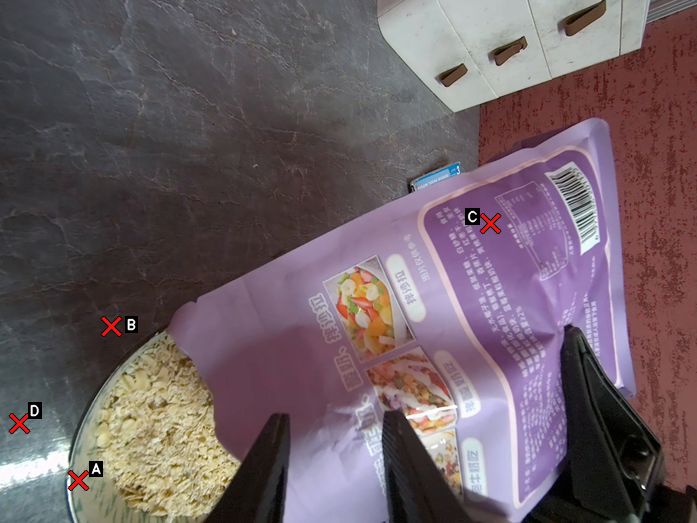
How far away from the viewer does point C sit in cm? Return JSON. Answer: {"value_cm": 14.1}
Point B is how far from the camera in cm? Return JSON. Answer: {"value_cm": 16.9}
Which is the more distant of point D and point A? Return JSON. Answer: {"value": "point D"}
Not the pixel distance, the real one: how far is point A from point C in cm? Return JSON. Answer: {"value_cm": 20.4}
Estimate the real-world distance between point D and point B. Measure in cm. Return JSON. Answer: {"value_cm": 5.5}
